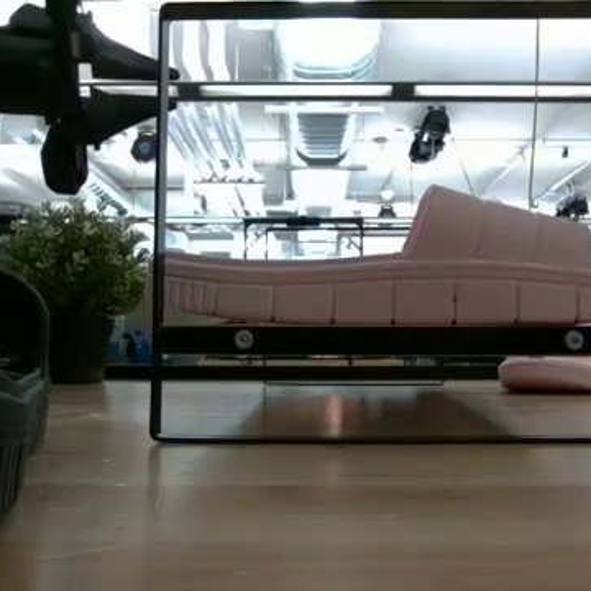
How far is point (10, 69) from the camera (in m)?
0.385
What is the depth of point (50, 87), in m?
0.398
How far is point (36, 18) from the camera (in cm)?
43.1
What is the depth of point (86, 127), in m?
0.436
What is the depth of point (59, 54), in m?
0.405
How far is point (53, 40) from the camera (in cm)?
39.6
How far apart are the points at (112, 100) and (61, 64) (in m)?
0.073
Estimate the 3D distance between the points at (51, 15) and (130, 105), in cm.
9.5
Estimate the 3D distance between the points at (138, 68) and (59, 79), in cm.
6.2
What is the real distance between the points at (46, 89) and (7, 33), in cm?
5.9
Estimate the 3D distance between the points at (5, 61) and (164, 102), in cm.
12.1
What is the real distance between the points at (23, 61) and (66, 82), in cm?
3.1
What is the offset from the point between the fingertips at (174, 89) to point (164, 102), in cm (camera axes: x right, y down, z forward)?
-0.9, 1.1, 0.2
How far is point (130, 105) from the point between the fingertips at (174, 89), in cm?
4.0
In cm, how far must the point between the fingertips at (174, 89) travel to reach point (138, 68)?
4.4
